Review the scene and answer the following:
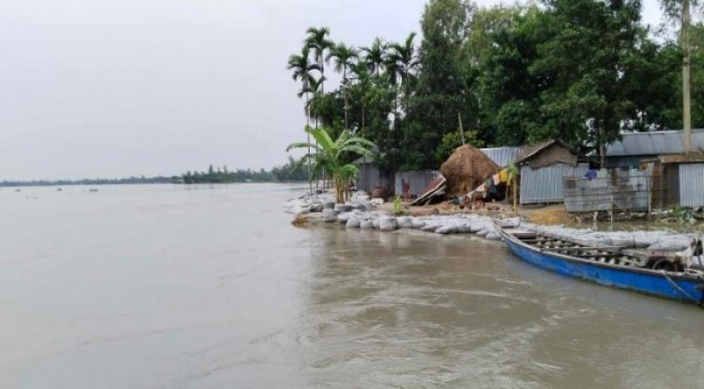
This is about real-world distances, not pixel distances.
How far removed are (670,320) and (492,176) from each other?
14848 mm

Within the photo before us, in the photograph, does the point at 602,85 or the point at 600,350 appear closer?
the point at 600,350

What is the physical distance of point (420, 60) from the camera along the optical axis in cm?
2706

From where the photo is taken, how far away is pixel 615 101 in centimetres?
1911

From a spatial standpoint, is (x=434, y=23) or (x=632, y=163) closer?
(x=632, y=163)

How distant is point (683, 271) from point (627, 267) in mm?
804

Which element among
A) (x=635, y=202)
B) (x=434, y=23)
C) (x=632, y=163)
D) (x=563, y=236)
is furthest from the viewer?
(x=434, y=23)

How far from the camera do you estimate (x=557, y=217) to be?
17.3 m

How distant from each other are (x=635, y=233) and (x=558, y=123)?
9.86 metres

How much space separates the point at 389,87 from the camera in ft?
96.1

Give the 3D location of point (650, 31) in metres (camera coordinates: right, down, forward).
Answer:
(10.96, -5.97, 19.20)

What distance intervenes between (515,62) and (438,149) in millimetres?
5363

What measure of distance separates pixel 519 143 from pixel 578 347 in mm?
20039

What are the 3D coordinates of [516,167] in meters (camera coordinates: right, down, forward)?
(6.27, -1.02, 19.92)

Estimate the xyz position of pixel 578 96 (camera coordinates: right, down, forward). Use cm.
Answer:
(813, -352, 1878)

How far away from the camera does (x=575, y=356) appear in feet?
21.0

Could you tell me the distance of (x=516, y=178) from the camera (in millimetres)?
20594

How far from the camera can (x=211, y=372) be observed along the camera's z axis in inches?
247

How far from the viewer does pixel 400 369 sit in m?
6.09

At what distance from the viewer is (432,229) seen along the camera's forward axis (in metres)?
18.0

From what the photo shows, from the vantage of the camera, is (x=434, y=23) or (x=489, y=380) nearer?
(x=489, y=380)

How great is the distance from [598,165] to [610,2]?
21.0 feet

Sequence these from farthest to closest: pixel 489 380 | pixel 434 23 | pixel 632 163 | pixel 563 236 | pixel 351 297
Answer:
1. pixel 434 23
2. pixel 632 163
3. pixel 563 236
4. pixel 351 297
5. pixel 489 380
